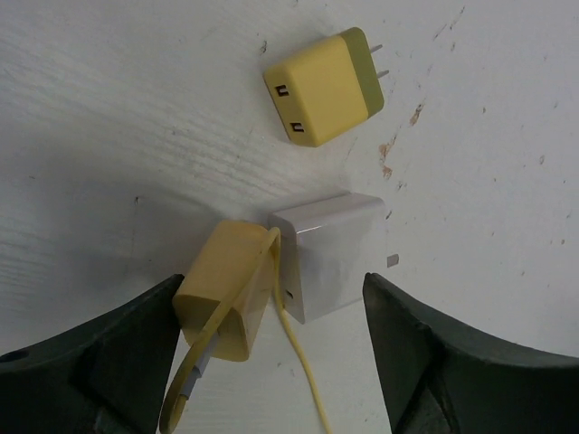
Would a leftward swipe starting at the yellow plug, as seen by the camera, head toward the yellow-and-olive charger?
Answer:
no
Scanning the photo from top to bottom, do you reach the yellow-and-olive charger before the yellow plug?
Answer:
yes
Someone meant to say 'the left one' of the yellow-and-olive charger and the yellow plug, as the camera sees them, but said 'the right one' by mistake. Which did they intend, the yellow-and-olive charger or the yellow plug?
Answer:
the yellow plug
